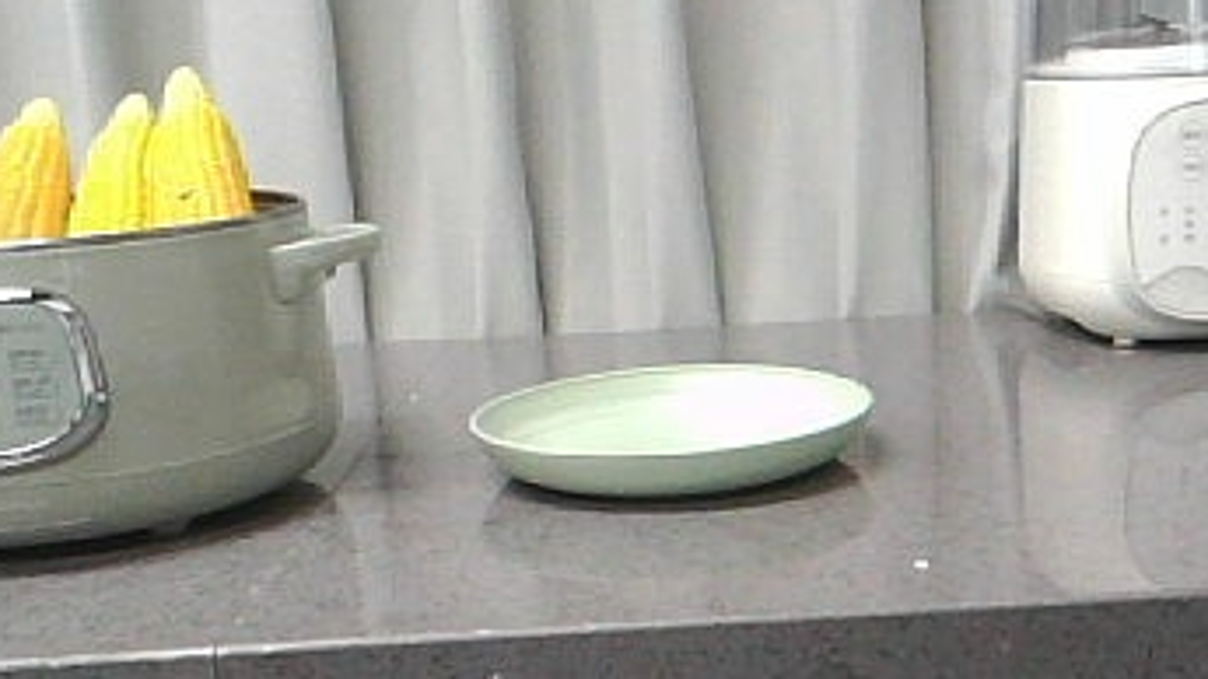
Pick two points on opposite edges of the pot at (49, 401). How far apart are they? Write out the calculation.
True span ≈ 12.1 cm
Edges: (39, 243), (58, 540)
Span in the image = √((58 - 39)² + (540 - 243)²) = 298 px
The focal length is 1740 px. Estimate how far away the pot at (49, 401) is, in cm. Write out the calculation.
Distance = focal length × true span / span in the image = 1740 × 12.1 / 298 = 70.7 cm
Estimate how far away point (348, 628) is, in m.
0.642
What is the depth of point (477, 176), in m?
1.206
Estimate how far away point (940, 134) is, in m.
1.225
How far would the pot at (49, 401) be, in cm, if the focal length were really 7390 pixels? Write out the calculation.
Distance = focal length × true span / span in the image = 7390 × 12.1 / 298 = 300.1 cm
